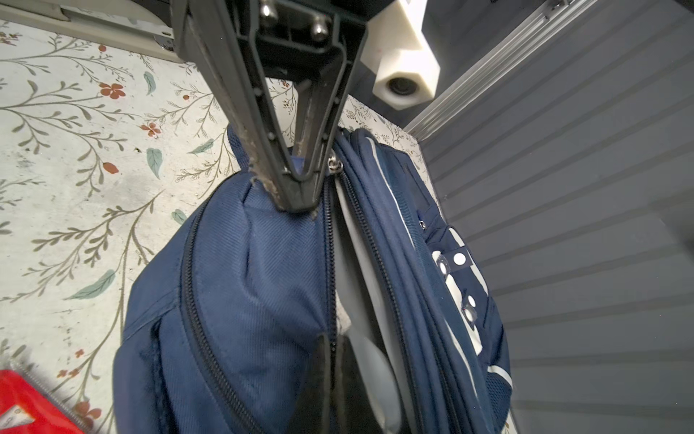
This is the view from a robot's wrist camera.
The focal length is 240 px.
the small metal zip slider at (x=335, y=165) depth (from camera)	4.7 in
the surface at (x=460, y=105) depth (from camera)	24.9 in
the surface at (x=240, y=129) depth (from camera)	3.9 in
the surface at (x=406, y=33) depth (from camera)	5.2 in
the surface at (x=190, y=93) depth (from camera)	11.2 in
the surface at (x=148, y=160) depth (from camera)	8.8 in
